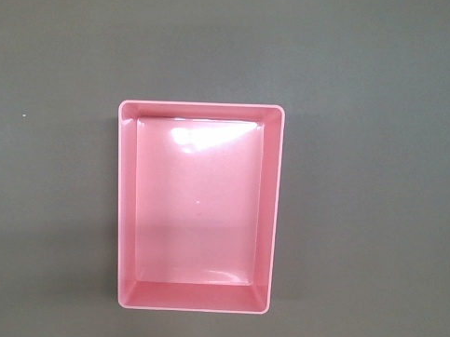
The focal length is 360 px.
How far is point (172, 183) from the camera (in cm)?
63.9
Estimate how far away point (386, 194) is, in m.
0.629
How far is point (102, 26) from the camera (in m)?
0.594
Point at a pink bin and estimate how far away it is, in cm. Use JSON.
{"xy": [200, 163], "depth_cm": 63.0}
